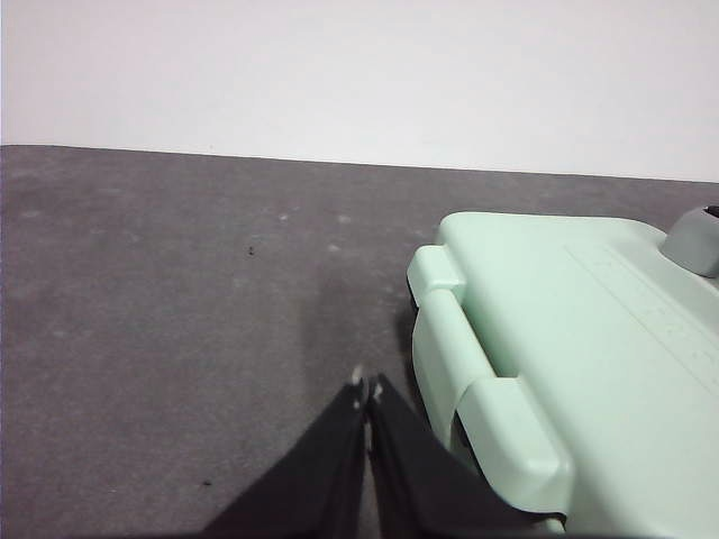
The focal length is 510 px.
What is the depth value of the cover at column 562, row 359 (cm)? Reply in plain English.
The range from the camera to the cover at column 562, row 359 is 21.7 cm.

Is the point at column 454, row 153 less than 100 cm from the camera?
yep

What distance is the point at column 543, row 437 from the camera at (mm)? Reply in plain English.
Looking through the camera, the point at column 543, row 437 is about 188 mm away.

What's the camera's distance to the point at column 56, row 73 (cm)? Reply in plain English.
Looking through the camera, the point at column 56, row 73 is about 61.7 cm away.

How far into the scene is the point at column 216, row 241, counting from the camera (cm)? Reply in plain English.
The distance from the camera to the point at column 216, row 241 is 47.2 cm.

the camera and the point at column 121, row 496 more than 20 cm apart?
yep

